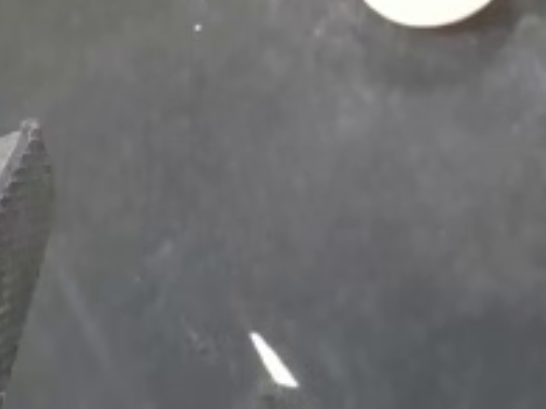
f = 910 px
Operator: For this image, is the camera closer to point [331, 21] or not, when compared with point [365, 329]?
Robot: No
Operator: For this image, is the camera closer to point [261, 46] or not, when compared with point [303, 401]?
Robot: No
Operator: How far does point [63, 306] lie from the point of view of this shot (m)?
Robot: 0.31 metres
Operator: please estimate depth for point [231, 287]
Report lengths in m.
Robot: 0.29 metres
